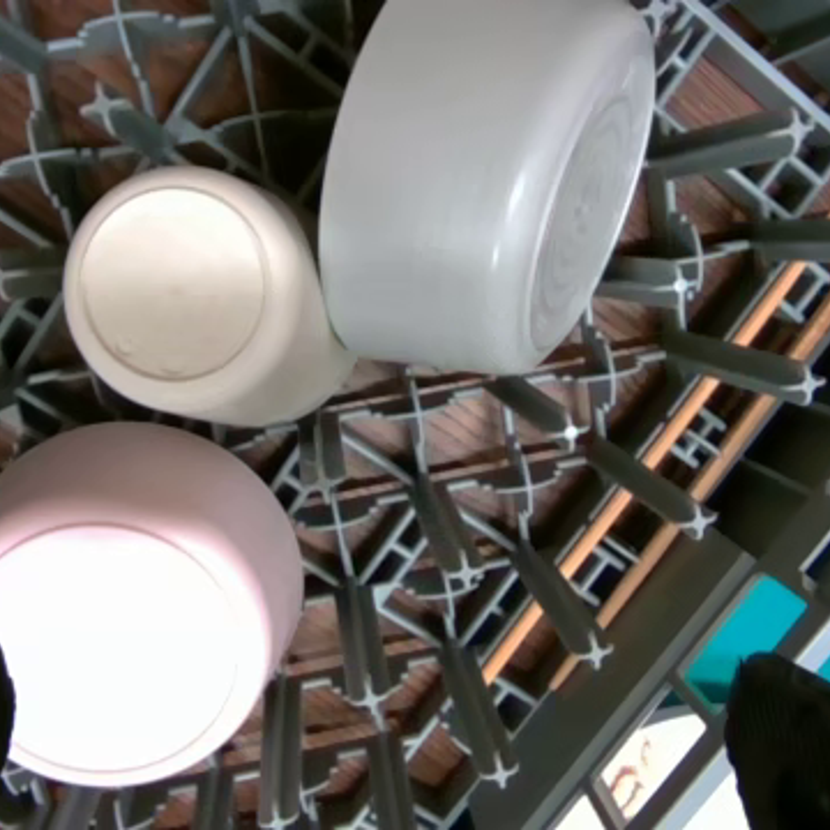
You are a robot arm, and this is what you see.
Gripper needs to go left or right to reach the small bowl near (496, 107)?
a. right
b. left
a
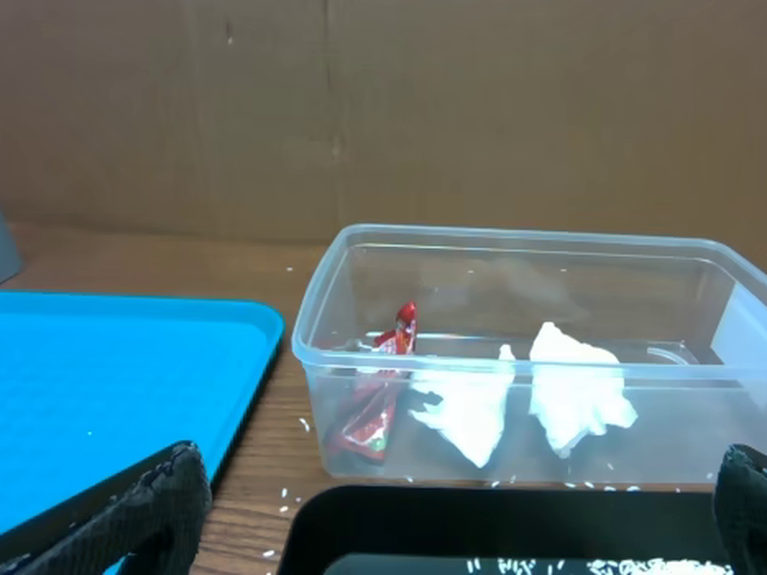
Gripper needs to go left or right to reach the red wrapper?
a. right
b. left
b
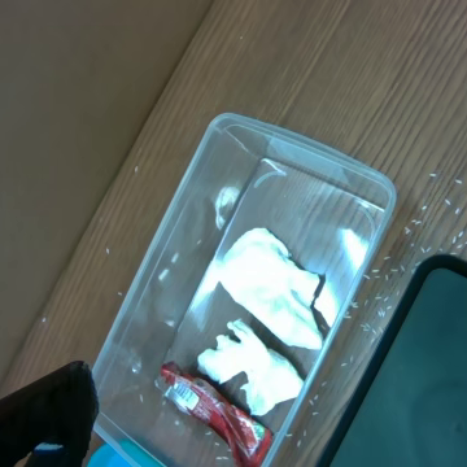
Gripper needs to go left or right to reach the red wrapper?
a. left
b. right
a
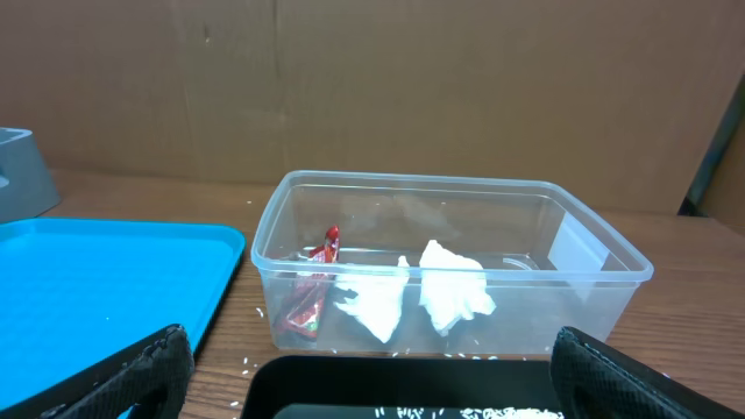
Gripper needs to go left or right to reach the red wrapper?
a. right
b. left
b
